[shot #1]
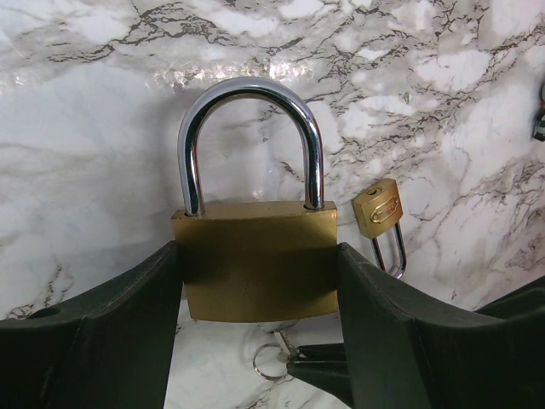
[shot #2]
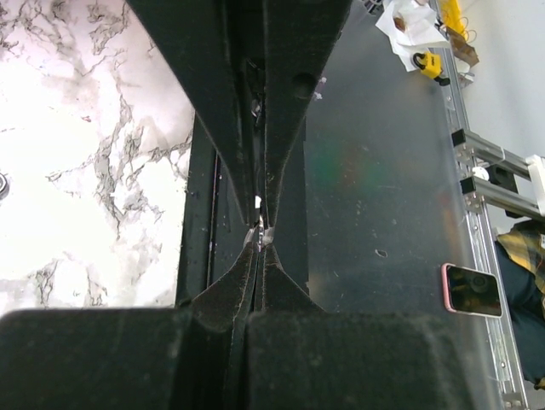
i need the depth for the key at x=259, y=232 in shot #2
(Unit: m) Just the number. 0.163
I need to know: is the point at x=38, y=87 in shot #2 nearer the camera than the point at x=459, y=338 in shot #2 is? Yes.
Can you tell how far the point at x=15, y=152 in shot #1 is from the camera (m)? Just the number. 0.115
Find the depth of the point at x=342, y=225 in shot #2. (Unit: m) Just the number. 0.470
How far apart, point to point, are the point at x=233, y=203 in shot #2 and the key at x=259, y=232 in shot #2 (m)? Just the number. 0.236
